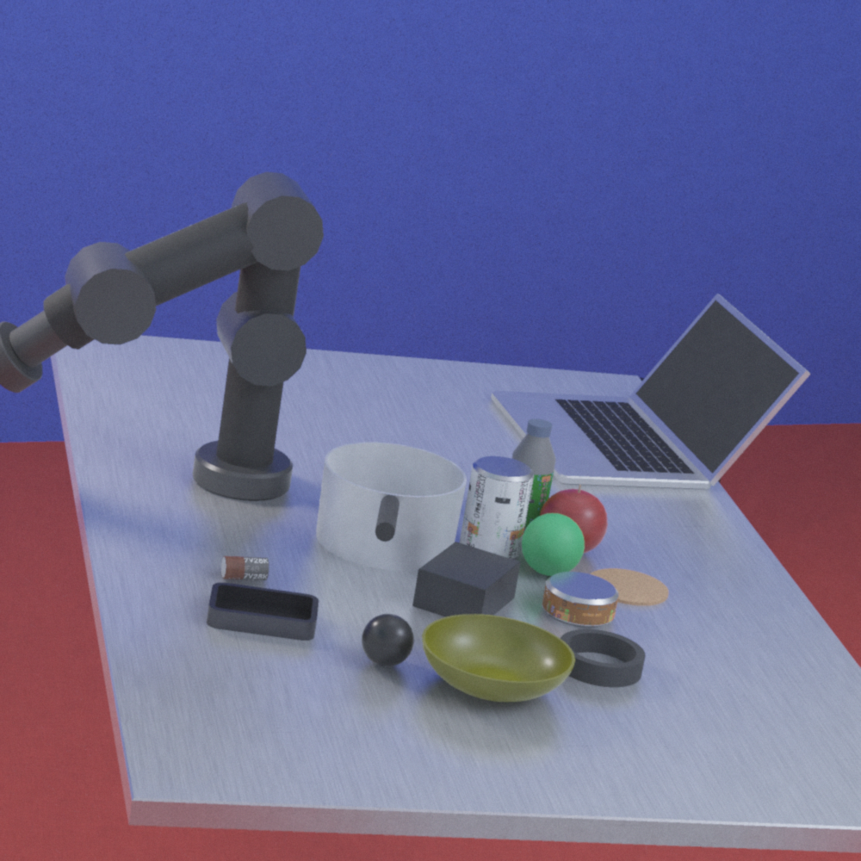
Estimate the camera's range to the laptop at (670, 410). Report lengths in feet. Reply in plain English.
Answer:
From the viewpoint of this photo, the laptop at (670, 410) is 11.9 feet away.
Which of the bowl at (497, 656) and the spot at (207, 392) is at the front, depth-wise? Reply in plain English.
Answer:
Checking the bowl at (497, 656) against the spot at (207, 392), the one with less depth is the bowl at (497, 656).
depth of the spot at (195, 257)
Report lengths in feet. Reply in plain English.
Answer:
The z-distance from the camera to the spot at (195, 257) is 9.9 feet.
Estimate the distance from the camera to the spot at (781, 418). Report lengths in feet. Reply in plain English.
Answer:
The spot at (781, 418) has a depth from the camera of 20.4 feet.
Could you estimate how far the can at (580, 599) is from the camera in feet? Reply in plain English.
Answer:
The camera depth at the can at (580, 599) is 9.7 feet.
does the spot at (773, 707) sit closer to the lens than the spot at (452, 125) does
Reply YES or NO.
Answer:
YES
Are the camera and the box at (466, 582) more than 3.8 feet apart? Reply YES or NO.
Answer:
YES
